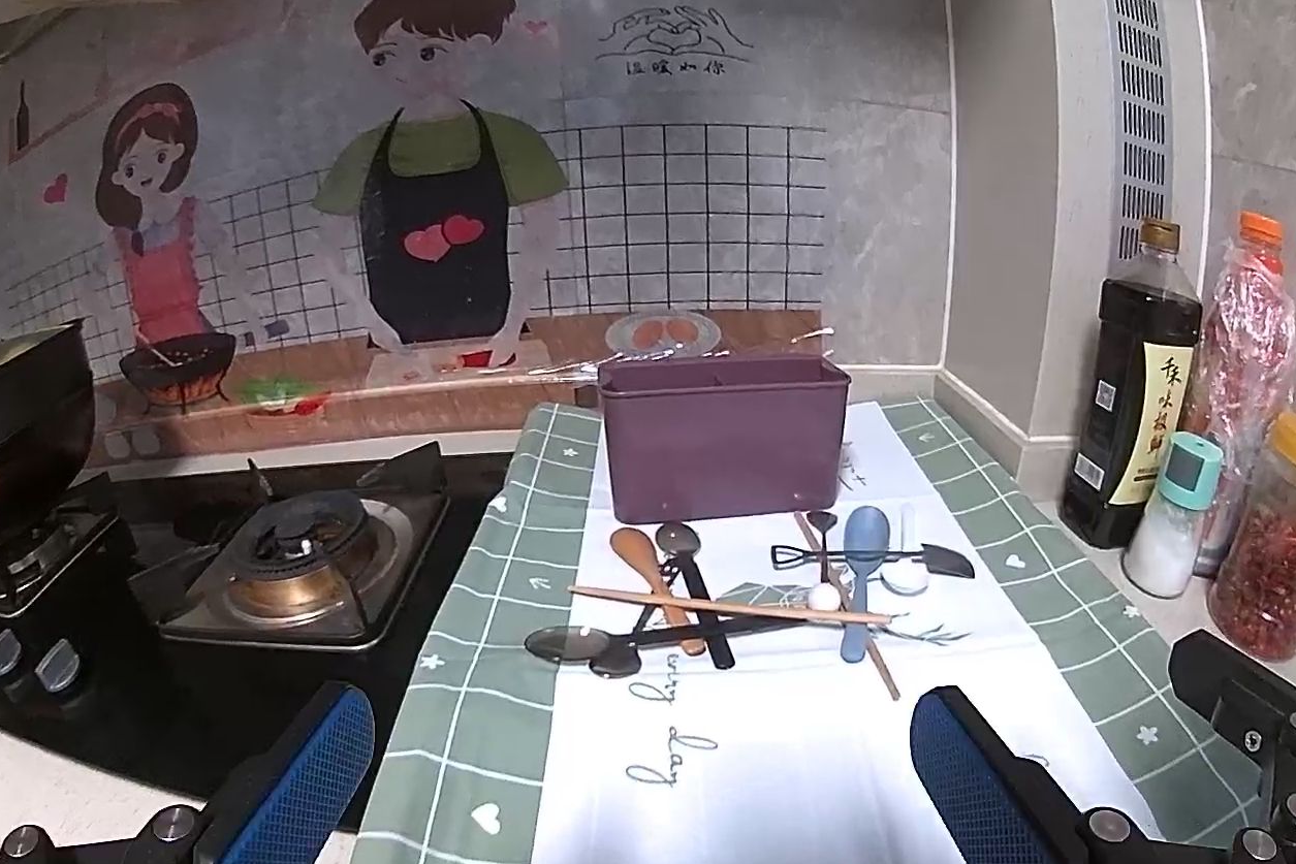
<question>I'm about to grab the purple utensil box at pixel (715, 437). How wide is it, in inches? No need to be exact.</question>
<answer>About 7 in, judging by the image.</answer>
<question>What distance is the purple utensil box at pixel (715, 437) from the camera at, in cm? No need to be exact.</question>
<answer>I'd estimate 46 cm.</answer>
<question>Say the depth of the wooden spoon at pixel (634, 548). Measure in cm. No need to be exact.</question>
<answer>Close to 46 cm.</answer>
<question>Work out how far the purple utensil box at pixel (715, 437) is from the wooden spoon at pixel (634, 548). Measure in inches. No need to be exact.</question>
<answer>The distance is about 4 in.</answer>
